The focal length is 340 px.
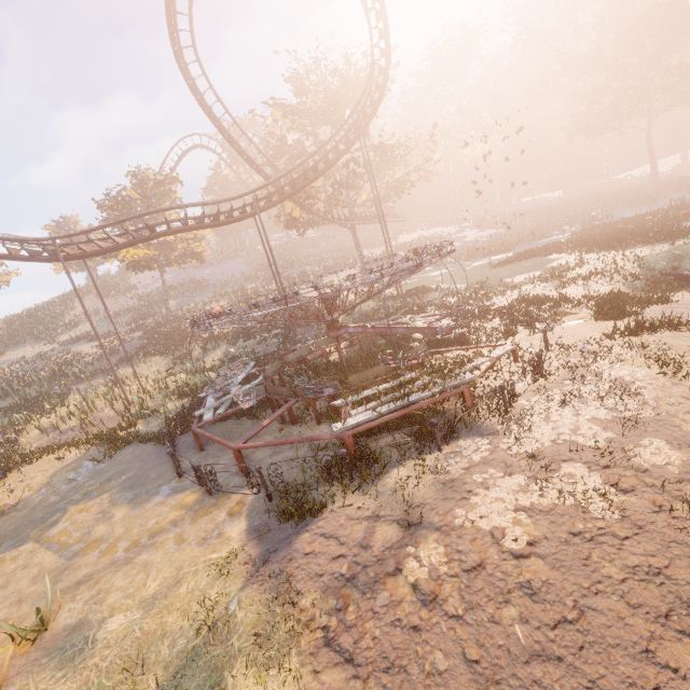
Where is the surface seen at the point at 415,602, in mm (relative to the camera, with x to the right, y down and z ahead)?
(919, 3348, 4492)

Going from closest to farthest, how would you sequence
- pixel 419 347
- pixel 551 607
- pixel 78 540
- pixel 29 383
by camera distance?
pixel 551 607
pixel 78 540
pixel 419 347
pixel 29 383

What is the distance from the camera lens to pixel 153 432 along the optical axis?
14109 mm

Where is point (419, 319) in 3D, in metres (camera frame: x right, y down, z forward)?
(3.63, -1.23, 16.72)

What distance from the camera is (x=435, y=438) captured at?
7.36 m

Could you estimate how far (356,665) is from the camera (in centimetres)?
406

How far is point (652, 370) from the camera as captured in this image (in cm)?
808

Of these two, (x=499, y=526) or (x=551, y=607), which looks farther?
(x=499, y=526)

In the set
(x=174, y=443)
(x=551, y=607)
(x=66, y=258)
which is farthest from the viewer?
(x=66, y=258)

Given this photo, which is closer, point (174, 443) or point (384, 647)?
point (384, 647)

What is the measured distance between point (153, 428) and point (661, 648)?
1686 cm

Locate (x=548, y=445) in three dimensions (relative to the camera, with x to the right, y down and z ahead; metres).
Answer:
(3.88, 1.93, 6.59)

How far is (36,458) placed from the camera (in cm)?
1521

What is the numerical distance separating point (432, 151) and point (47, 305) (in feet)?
196

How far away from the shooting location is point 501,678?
3627 millimetres

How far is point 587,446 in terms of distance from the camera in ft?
20.6

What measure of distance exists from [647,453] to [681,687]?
3329 mm

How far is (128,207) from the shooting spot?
34.6 metres

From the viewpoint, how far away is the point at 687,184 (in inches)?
1599

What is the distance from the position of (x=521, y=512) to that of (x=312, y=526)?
140 inches

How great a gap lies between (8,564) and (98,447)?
6.95m

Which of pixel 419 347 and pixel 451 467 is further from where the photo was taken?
pixel 419 347

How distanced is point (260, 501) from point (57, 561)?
4774 millimetres
